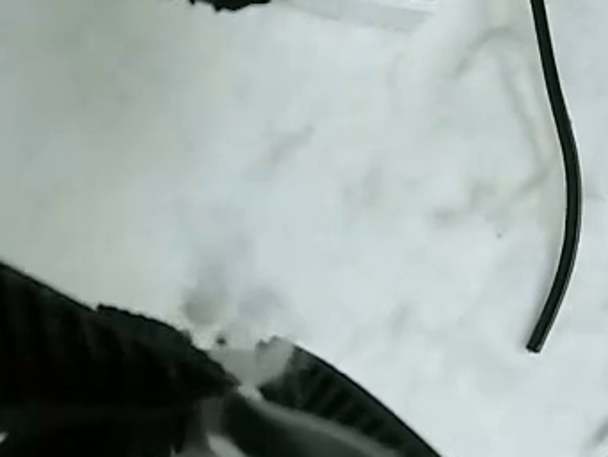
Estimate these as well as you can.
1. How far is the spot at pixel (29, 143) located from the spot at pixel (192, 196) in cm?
5.5
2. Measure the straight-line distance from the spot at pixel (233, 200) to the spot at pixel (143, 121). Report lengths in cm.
3.9
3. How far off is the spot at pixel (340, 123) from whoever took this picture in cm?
27.2
